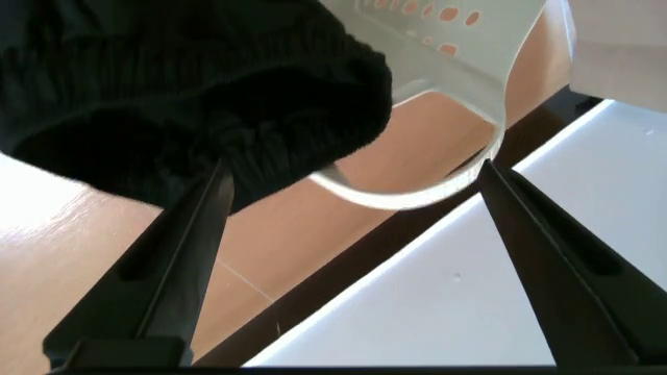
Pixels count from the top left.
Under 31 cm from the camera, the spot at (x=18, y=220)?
No.

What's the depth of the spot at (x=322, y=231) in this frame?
It's roughly 73.4 cm from the lens.

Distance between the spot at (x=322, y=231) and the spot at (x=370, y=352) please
Looks like 25.4 cm.

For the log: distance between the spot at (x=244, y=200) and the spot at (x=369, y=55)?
Estimated: 11.7 cm.

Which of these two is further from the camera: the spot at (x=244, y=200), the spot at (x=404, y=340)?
The spot at (x=404, y=340).

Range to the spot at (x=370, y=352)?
It's roughly 60.5 cm from the lens.

